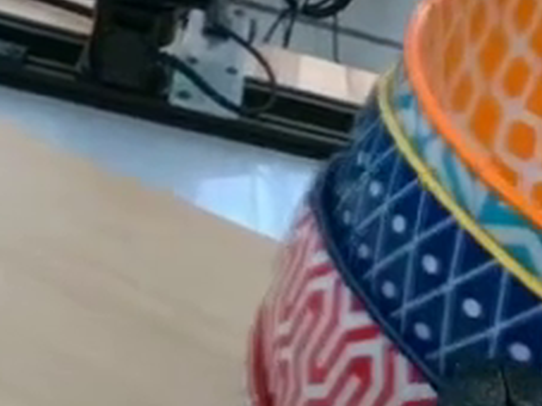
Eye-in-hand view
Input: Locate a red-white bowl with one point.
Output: (335,390)
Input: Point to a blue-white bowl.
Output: (466,283)
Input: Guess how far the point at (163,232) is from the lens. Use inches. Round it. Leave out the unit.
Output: 12
